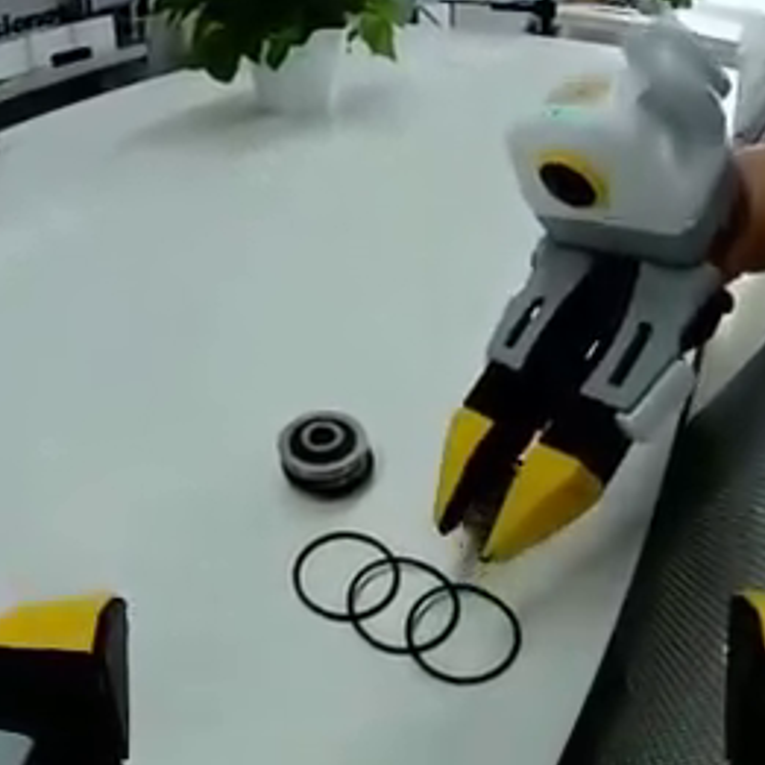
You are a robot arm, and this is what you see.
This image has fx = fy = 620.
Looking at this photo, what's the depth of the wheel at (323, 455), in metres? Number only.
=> 0.271
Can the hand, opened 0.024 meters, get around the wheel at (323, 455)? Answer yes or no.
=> no
